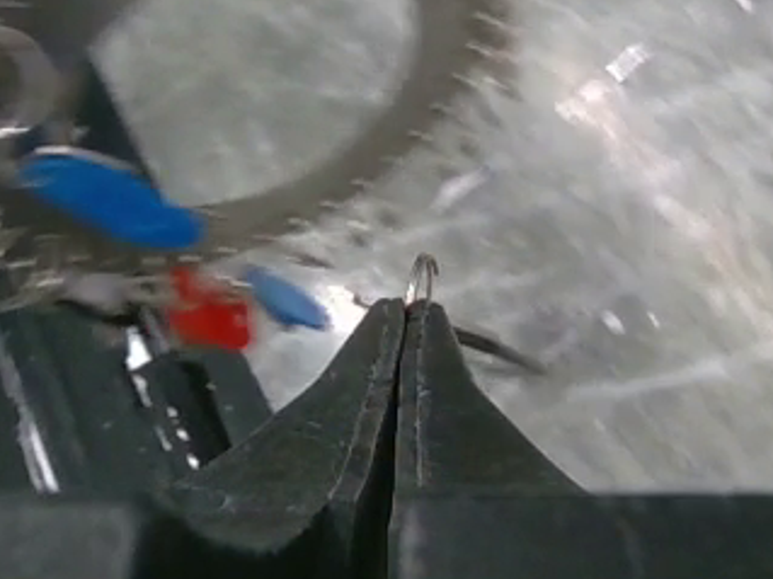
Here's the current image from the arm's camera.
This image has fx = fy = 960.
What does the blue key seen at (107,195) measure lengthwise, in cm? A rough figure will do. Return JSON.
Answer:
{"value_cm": 4}
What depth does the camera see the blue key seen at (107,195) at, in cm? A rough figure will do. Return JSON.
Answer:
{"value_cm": 21}
